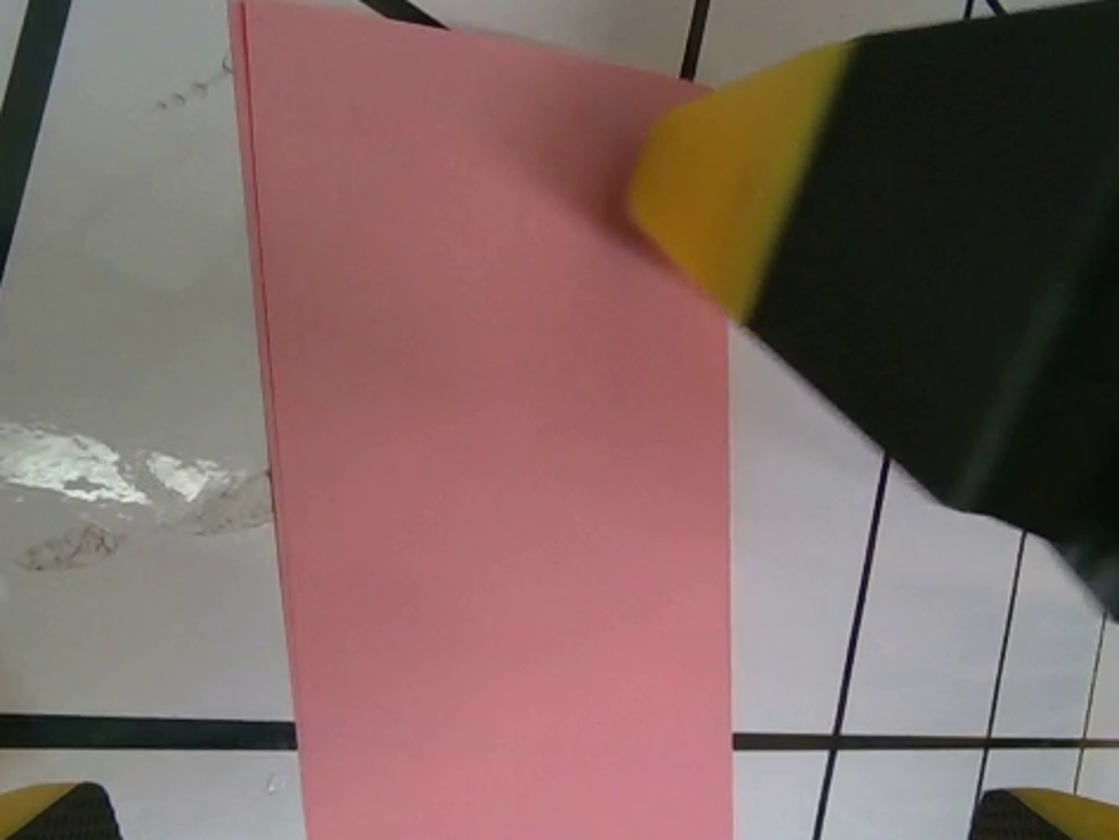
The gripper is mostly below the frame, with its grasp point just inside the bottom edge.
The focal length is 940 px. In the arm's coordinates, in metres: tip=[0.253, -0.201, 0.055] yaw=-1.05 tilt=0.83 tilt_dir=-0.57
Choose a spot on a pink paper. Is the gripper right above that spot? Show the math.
Pink paper: at (500, 382)
Spot straight below the gripper: (301, 711)
Offset right in the picture ≈ 0.036 m
Offset up in the picture ≈ 0.044 m
Picture right, in the arm's axes = (cos(yaw), sin(yaw)) = (cos(-1.05), sin(-1.05)) = (0.498, -0.867)
Picture up, in the arm's axes = (-sin(yaw), cos(yaw)) = (0.867, 0.498)
Move = offset right × picture right + offset up × picture up = 0.036 × (0.498, -0.867) + 0.044 × (0.867, 0.498) = (0.056, -0.009) m
Target = tip + move = (0.253, -0.201) + (0.056, -0.009) = (0.309, -0.210) m
Length of the move = √(0.056² + (-0.009)²) = 0.057 m
Lined up (within 0.02 m)? 0.057 ≥ 0.02, so no
